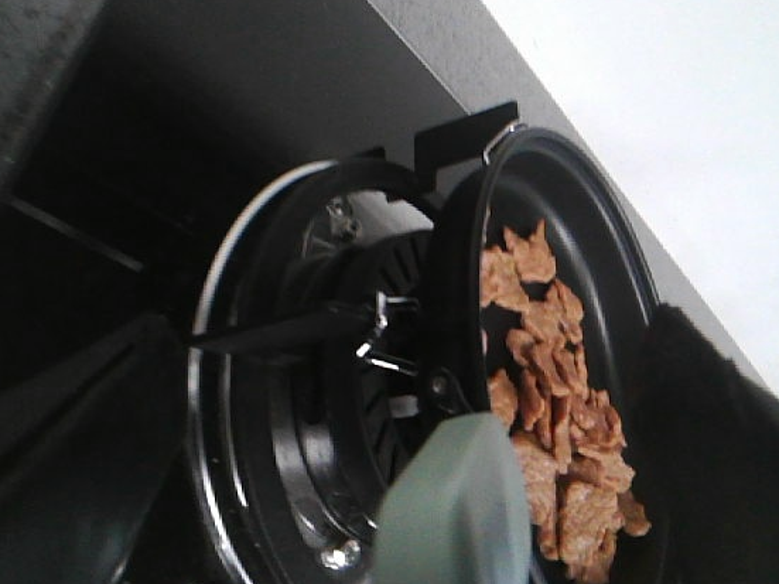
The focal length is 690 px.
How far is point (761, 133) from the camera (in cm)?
50.9
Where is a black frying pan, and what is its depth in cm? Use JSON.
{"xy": [537, 177], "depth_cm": 26.0}
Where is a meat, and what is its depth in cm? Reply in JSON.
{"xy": [504, 396], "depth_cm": 20.9}
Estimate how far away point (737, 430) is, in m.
0.082
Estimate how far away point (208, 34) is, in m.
0.238
